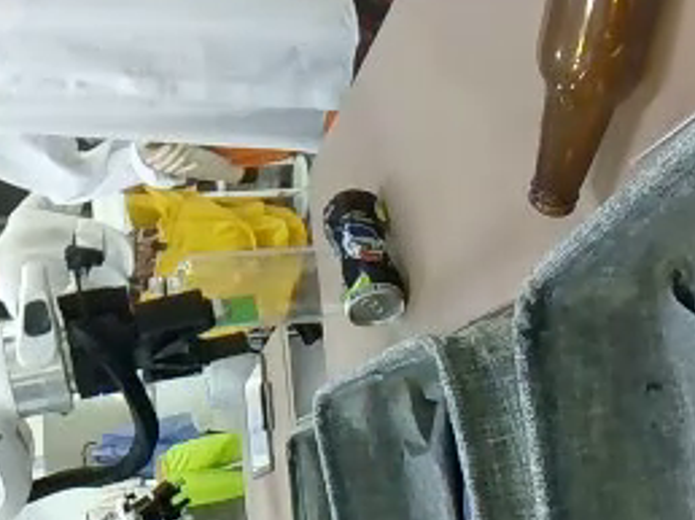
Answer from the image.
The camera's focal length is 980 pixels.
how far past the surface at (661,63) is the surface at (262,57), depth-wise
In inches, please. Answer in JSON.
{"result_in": 32}
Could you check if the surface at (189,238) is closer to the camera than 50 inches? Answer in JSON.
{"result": false}
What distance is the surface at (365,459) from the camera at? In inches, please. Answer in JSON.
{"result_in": 30}
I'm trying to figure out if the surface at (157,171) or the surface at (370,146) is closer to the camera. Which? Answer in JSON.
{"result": "surface at (370,146)"}
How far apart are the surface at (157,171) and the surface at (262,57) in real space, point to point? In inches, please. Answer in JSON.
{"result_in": 14}
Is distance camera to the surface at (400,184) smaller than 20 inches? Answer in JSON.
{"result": false}
